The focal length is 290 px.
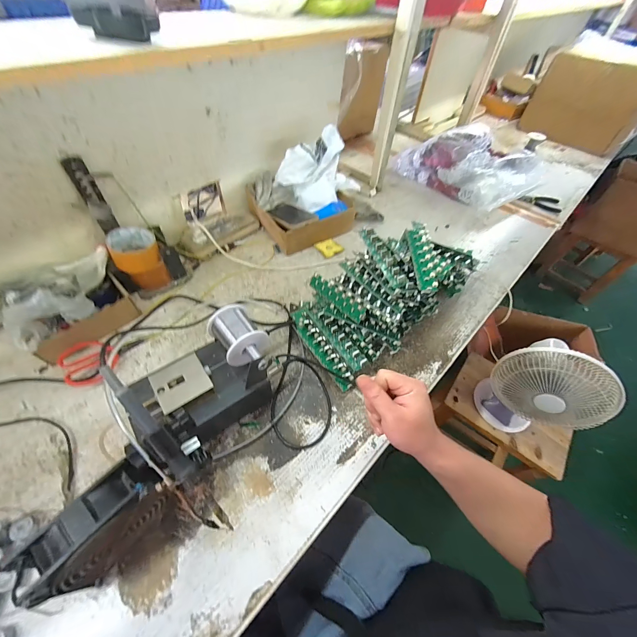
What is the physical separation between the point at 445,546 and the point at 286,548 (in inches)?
22.39

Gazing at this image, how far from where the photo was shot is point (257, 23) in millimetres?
545

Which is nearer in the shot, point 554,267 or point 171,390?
point 171,390

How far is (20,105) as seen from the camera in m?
0.39

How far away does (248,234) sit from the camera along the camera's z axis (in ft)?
2.36

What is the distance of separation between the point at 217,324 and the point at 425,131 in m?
1.16

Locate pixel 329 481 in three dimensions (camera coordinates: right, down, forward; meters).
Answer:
(0.015, 0.229, 0.407)

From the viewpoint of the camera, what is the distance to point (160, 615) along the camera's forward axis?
1.055ft

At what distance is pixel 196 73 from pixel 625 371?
1.90 meters

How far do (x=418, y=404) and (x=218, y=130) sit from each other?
641 millimetres

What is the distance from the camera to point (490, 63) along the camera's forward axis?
2.826 ft

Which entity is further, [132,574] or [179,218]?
[179,218]

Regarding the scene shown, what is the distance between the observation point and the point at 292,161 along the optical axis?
2.238 feet

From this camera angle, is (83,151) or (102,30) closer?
(102,30)

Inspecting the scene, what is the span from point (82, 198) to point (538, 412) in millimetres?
975

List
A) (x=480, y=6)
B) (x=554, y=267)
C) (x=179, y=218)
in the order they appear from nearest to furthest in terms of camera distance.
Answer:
(x=179, y=218)
(x=480, y=6)
(x=554, y=267)

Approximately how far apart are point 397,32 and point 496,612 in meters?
1.02

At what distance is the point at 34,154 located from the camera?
1.406 ft

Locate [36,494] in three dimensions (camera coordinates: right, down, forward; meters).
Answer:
(-0.374, 0.233, 0.383)

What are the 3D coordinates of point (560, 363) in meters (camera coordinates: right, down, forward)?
(0.467, 0.088, 0.558)

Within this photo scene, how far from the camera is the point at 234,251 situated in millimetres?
684

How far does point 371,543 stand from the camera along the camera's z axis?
1.456ft

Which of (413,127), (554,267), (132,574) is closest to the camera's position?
(132,574)
